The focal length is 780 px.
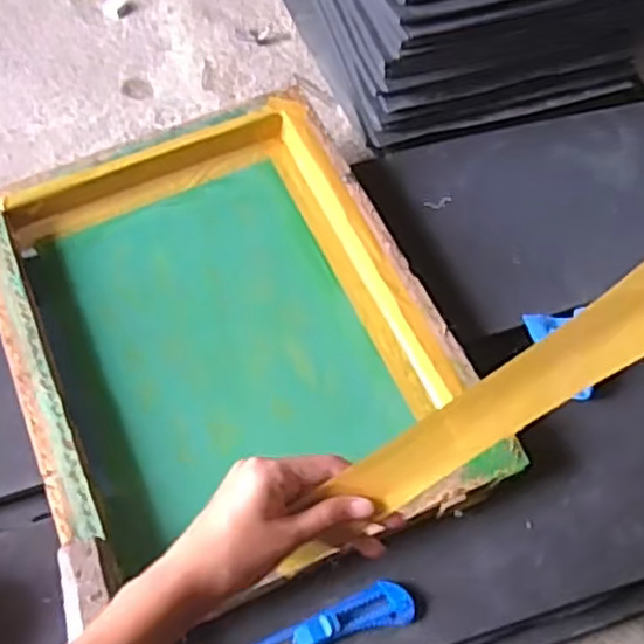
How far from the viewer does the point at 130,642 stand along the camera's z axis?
1.201 ft

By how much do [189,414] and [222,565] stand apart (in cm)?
28.7

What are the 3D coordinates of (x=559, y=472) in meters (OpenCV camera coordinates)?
(0.197, 0.125, 0.655)

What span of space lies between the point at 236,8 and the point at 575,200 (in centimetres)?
55.3

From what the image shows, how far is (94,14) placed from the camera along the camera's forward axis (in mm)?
1058

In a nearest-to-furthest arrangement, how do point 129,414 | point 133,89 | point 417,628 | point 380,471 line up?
point 380,471 < point 417,628 < point 129,414 < point 133,89

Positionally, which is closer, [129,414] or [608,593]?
[608,593]

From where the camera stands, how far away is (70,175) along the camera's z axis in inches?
30.80

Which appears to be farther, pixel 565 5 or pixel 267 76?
pixel 267 76

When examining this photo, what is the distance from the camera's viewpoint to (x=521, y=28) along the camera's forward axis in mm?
758

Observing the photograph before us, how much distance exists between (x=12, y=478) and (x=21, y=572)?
3.00 inches

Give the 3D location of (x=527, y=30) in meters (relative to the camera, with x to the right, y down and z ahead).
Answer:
(0.200, -0.284, 0.762)

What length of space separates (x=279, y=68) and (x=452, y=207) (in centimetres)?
34.5

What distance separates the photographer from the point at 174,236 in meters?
0.76

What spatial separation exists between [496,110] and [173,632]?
63.7cm

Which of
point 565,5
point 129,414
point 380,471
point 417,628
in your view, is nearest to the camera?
point 380,471

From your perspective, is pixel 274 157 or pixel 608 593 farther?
pixel 274 157

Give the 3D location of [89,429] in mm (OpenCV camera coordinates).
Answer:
(-198, 91, 655)

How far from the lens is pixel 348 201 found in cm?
76.2

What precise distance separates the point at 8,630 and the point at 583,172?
2.242 feet

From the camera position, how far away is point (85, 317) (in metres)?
0.71

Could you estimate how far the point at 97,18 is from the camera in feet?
3.47

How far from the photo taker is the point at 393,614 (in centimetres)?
59.7
